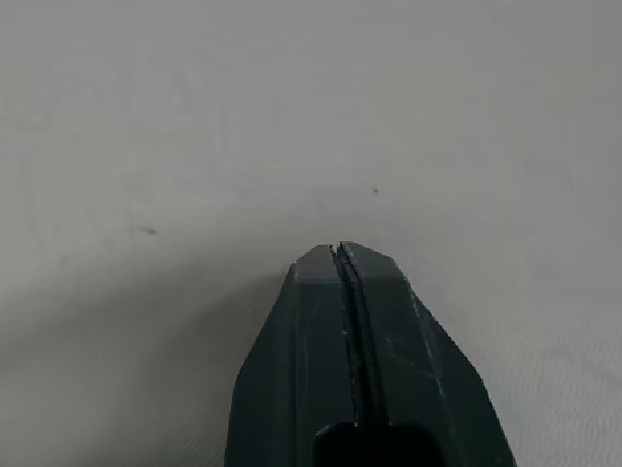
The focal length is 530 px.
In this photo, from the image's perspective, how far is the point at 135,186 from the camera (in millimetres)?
130

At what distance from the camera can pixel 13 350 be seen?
0.332 ft

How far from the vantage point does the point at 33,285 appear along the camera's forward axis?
111 millimetres

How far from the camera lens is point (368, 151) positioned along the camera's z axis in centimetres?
13.7

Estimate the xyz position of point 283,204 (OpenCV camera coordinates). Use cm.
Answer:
(-0.7, -0.7, 12.5)

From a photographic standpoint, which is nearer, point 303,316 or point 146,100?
point 303,316

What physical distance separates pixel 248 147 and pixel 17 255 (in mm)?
62

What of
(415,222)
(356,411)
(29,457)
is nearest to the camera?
(356,411)

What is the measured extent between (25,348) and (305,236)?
62 mm

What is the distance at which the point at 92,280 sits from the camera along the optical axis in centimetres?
11.2

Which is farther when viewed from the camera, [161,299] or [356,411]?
[161,299]

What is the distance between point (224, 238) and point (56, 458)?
0.177 ft

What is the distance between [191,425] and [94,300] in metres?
0.035

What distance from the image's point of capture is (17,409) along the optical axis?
9.4 cm

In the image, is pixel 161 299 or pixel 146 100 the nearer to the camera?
pixel 161 299

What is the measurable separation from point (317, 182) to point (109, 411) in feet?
0.227

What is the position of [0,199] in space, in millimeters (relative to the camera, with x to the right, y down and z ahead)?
(-79, -9, 129)

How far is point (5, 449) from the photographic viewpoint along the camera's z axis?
0.090 meters

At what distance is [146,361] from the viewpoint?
0.100 metres

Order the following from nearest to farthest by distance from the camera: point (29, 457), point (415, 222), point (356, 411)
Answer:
point (356, 411), point (29, 457), point (415, 222)

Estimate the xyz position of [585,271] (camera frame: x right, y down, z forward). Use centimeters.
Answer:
(6.0, 0.8, 11.7)

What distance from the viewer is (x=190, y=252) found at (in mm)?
116

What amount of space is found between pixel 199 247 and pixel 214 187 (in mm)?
19
